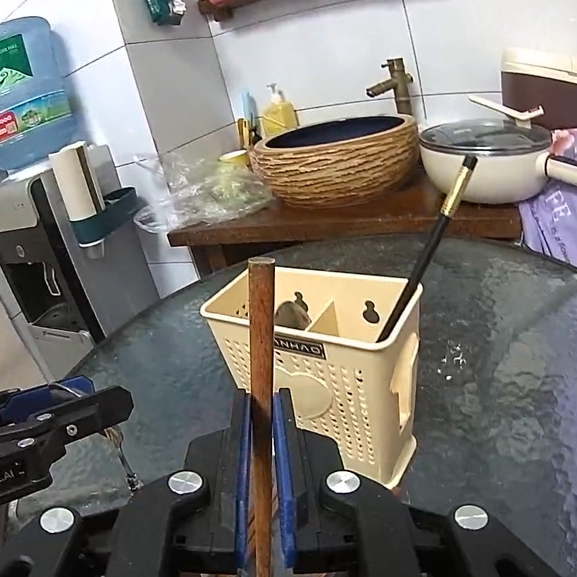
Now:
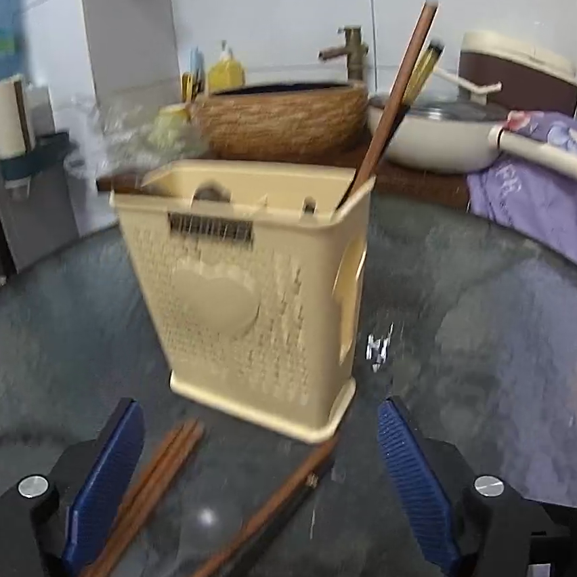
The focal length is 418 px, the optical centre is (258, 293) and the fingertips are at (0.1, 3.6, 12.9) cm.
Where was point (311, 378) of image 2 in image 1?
[376, 446]
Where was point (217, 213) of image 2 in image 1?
[294, 334]
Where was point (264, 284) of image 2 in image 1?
[335, 382]
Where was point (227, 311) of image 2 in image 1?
[306, 400]
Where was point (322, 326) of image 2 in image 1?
[382, 412]
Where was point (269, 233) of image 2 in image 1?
[337, 350]
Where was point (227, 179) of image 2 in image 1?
[297, 282]
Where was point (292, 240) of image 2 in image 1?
[355, 355]
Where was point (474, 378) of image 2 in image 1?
[533, 411]
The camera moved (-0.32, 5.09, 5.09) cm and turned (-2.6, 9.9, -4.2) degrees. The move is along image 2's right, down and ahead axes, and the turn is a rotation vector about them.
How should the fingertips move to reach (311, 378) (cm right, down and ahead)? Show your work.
Same point in image 1: (376, 446)
Lens distortion: too large to triangulate
Depth by eye ≈ 23.4 cm
Right of the camera = (x - centre x) * depth / focal length = (311 - 258) * 23.4 / 418 = 3.0 cm
Down from the camera = (y - centre y) * depth / focal length = (378 - 293) * 23.4 / 418 = 4.8 cm
From the fingertips = (right, down, depth) - fingertips = (3.0, 4.8, 23.4) - (0.1, 3.6, 12.9) = (2.9, 1.2, 10.5) cm
Between the fingers? no
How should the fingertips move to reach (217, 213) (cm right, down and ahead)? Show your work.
Same point in image 1: (294, 334)
Lens distortion: small
Corrected for the turn = (294, 334) rotated by (2.6, -9.9, 4.2) degrees = (219, 315)
Disparity in y = 315 - 213 = 102 px
Pixels from centre = 315 - 293 = 22 px
Depth = (focal length * move down - pixels from centre * move ahead) / disparity = (418 * 5.09 - 22 * 5.09) / 102 = (2127.62 - 111.98) / 102 = 2015.64 / 102 = 19.8 cm
Right of the camera = (x - centre x) * depth / focal length = (217 - 258) * 19.8 / 418 = -1.9 cm
Down from the camera = (y - centre y) * depth / focal length = (213 - 293) * 19.8 / 418 = -3.8 cm
From the fingertips = (right, down, depth) - fingertips = (-1.9, -3.8, 19.8) - (0.1, 3.6, 12.9) = (-2.0, -7.4, 6.9) cm
Between the fingers? no
